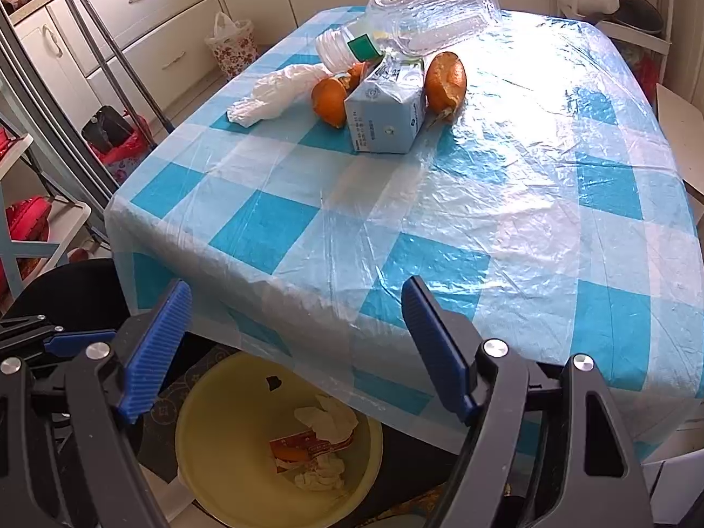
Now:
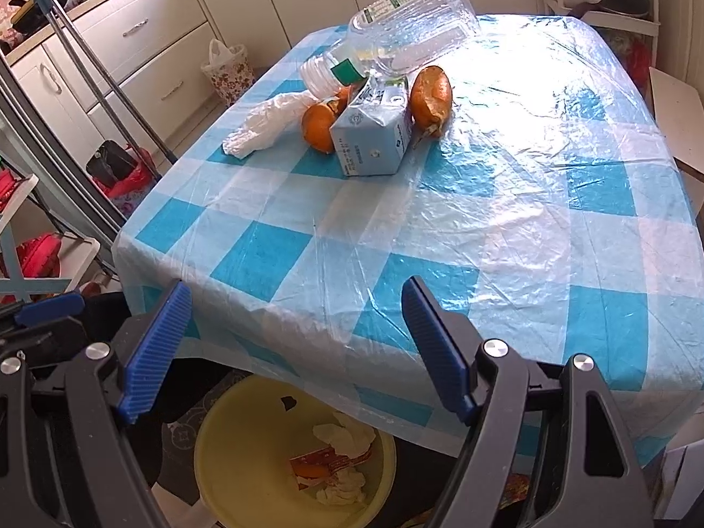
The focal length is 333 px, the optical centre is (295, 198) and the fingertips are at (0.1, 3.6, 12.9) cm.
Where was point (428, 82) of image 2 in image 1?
[444, 67]
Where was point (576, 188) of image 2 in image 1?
[586, 185]
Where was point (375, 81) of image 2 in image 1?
[391, 59]
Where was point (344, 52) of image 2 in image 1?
[362, 28]
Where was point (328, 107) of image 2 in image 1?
[340, 82]
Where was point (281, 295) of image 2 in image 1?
[284, 267]
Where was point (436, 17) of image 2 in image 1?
[459, 2]
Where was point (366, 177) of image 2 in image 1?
[377, 154]
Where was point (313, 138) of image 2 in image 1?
[325, 110]
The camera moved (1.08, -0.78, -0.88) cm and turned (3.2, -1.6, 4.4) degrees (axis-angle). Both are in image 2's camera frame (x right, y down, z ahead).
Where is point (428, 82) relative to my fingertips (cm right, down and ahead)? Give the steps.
Match in image 1: (444, 67)
Lens distortion: too large to triangulate
Depth by eye ≈ 25.9 cm
Right of the camera ≈ 11.5 cm
Down from the camera ≈ -10.0 cm
Offset = (right, down, depth) - fingertips = (11.5, -10.0, 25.9) - (0.1, 3.6, 12.9) = (11.4, -13.6, 13.0) cm
Would the fingertips close on that exact spot? no
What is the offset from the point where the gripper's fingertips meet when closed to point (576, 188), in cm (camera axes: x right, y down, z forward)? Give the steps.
Match in image 1: (586, 185)
Lens distortion: too large to triangulate
Depth by eye ≈ 16.2 cm
Right of the camera ≈ 18.7 cm
Down from the camera ≈ -0.7 cm
Offset = (right, down, depth) - fingertips = (18.7, -0.7, 16.2) - (0.1, 3.6, 12.9) = (18.6, -4.3, 3.3) cm
Would the fingertips close on that exact spot? no
